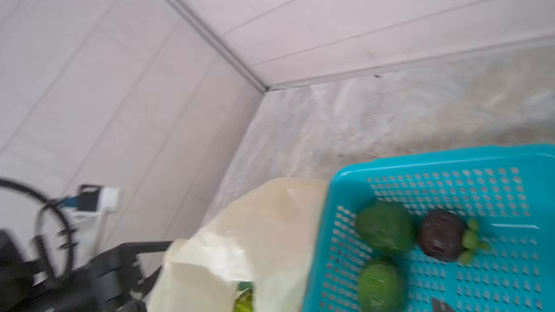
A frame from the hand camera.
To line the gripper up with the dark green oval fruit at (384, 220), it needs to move 118mm to the right.
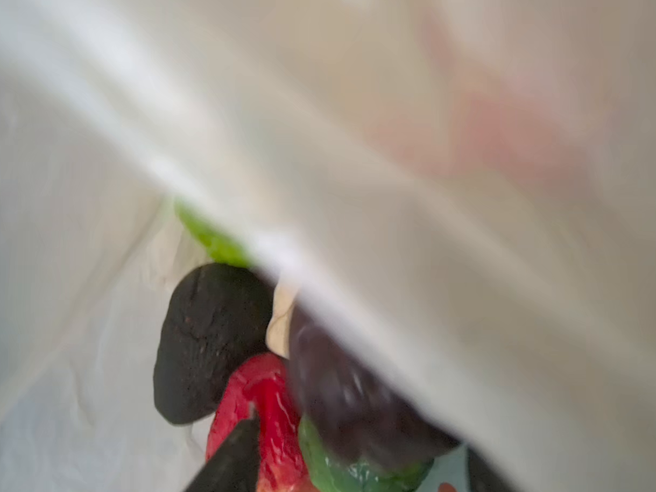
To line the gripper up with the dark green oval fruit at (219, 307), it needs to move 80mm to the left.
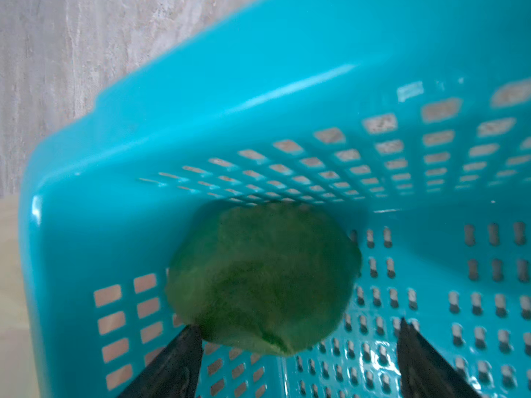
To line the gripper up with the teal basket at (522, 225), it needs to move 96mm to the right.
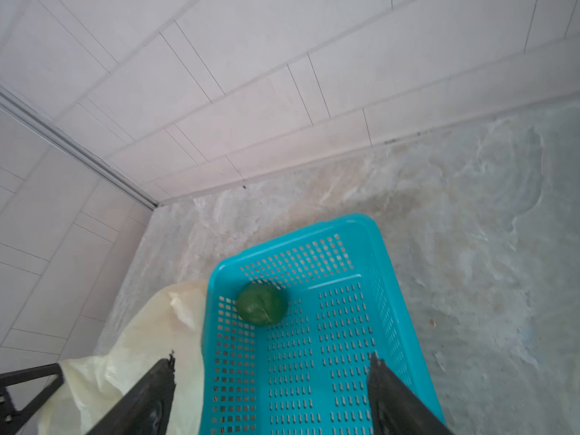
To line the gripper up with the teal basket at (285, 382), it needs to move 16mm to the right.
